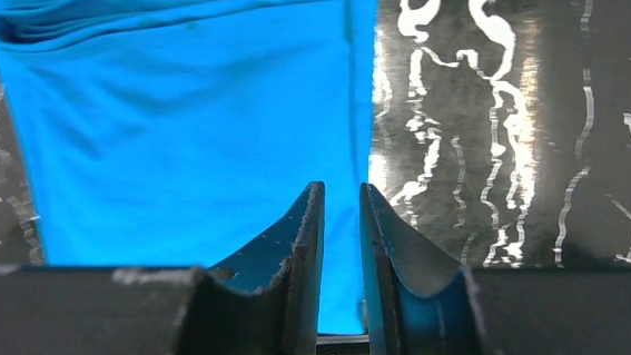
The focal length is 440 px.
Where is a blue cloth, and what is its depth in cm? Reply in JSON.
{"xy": [181, 11], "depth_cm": 22.5}
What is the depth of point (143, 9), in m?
0.23
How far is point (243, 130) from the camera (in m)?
0.24
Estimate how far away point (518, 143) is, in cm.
26.2
